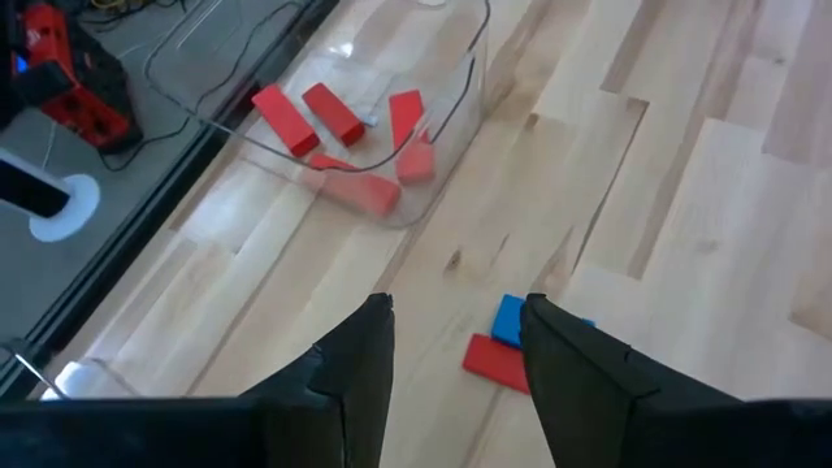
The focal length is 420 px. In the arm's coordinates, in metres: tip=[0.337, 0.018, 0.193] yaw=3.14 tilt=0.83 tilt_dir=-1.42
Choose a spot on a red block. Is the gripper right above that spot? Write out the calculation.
Red block: pixel (498, 362)
Spot straight below the gripper: (485, 397)
Gap right in the image ≈ 0.010 m
Gap up in the image ≈ 0.020 m
Image right, in the arm's axes = (cos(yaw), sin(yaw)) = (cos(3.14), sin(3.14)) = (-1.000, 0.002)
Image up, in the arm's axes = (-sin(yaw), cos(yaw)) = (-0.002, -1.000)
Move = gap right × image right + gap up × image up = 0.010 × (-1.000, 0.002) + 0.020 × (-0.002, -1.000) = (-0.010, -0.020) m
Target = tip + move = (0.337, 0.018) + (-0.010, -0.020) = (0.327, -0.002) m
Distance to move = √((-0.010)² + (-0.020)²) = 0.022 m
Lined up (within 0.02 m)? 0.022 ≥ 0.02, so no
